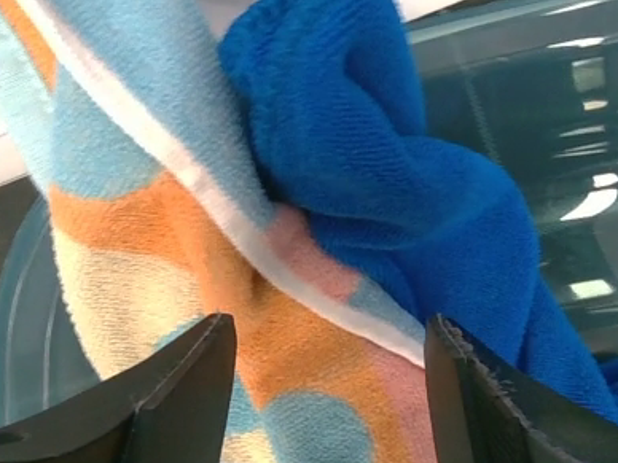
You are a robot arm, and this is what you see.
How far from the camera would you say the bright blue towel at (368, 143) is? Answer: approximately 125 mm
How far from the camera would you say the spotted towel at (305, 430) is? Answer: approximately 163 mm
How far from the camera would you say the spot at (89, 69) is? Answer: approximately 122 mm
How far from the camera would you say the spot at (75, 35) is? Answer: approximately 122 mm
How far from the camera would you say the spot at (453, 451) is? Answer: approximately 116 mm
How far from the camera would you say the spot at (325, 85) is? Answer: approximately 119 mm
